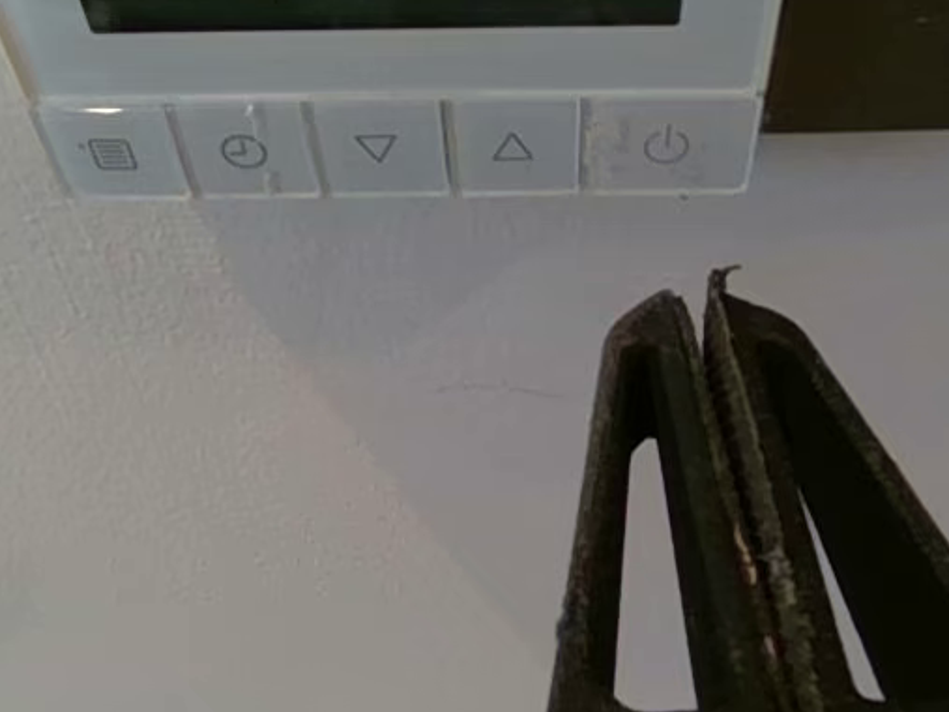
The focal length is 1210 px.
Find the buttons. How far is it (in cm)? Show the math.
Position in the image: (382, 148)
Opposite edges: (319, 151), (445, 148)
Span in pixels = sqrt((445 - 319)**2 + (151 - 148)**2) = 126 px
Real span ~ 1.6 cm
Depth = focal length * real span / span in pixels = 1210 * 1.6 / 126 = 15.4 cm
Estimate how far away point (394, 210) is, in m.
0.180
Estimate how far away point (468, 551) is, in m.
0.257
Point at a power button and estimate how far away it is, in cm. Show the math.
Position in the image: (665, 148)
Opposite edges: (587, 149), (755, 143)
Span in pixels = sqrt((755 - 587)**2 + (149 - 143)**2) = 168 px
Real span ~ 2.0 cm
Depth = focal length * real span / span in pixels = 1210 * 2.0 / 168 = 14.4 cm
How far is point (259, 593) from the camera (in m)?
0.270
